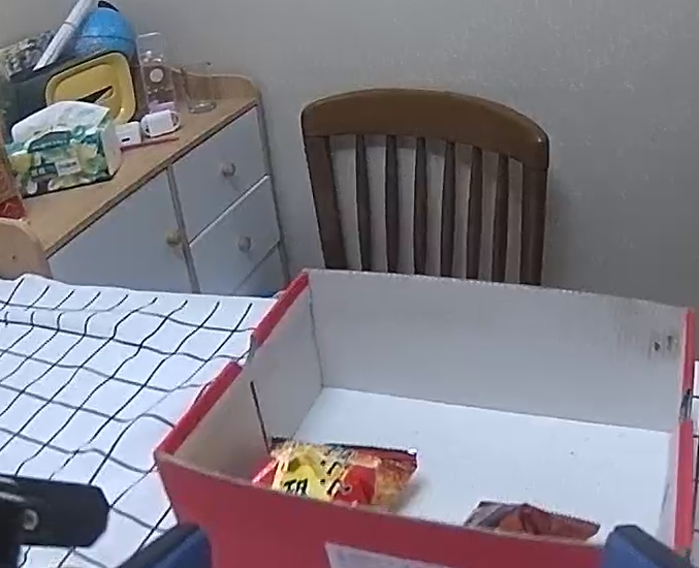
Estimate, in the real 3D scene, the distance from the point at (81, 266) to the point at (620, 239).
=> 85.3 cm
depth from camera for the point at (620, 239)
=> 124.0 cm
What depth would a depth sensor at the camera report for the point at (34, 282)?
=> 82.8 cm
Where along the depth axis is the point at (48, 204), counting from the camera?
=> 98.2 cm
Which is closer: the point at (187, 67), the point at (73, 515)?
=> The point at (73, 515)
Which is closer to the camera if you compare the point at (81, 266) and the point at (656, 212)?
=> The point at (81, 266)
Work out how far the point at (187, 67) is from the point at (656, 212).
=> 85.6 cm
